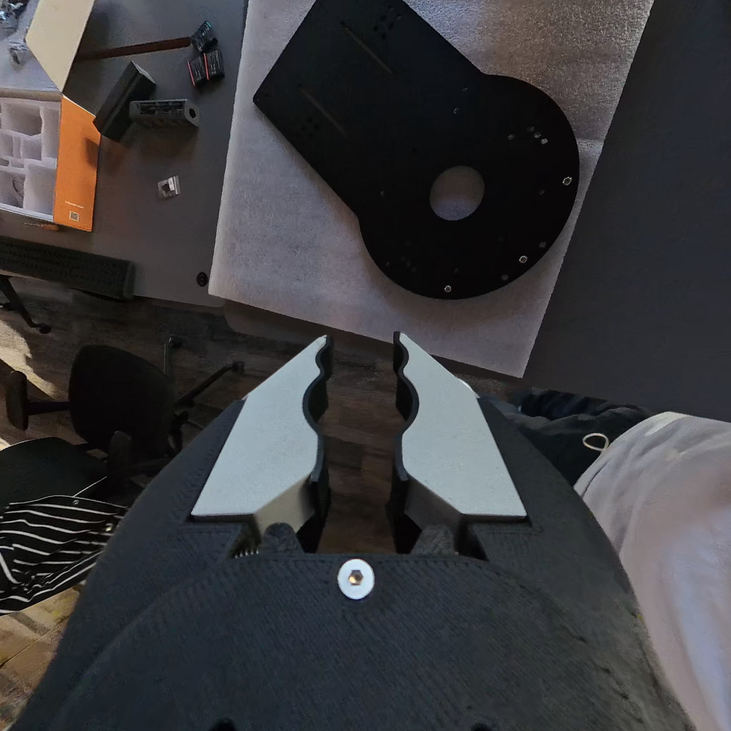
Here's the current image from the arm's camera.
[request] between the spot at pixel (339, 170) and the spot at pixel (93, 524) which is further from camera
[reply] My answer is the spot at pixel (93, 524).
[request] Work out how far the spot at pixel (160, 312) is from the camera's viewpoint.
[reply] Depth: 1.725 m.
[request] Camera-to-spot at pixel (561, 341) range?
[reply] The camera is 0.234 m from the spot at pixel (561, 341).
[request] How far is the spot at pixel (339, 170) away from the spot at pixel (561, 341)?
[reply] Roughly 0.229 m.
